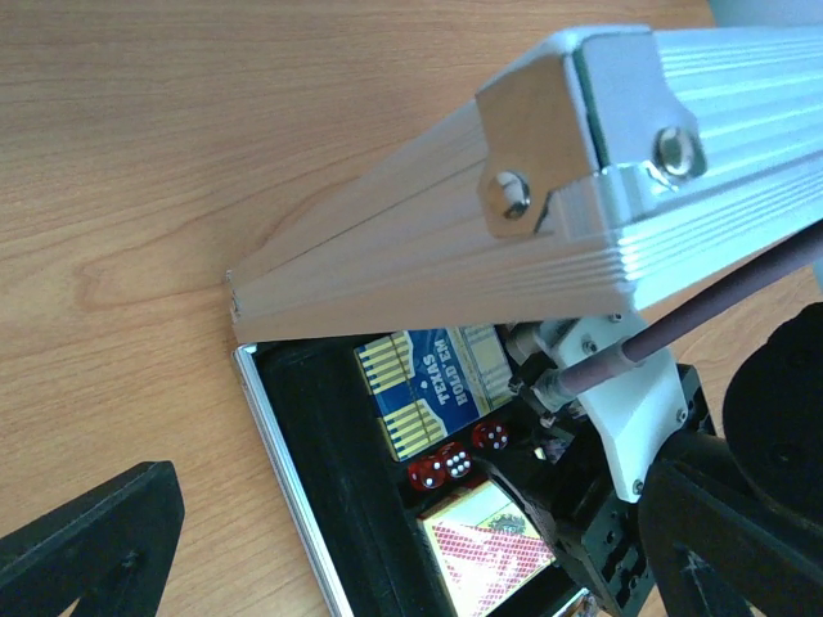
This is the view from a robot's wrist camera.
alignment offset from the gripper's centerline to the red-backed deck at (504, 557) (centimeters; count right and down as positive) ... (5.3, 17.2)
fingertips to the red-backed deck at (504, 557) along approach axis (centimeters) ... 12.5
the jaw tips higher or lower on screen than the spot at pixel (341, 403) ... lower
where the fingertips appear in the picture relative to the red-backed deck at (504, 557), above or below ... above
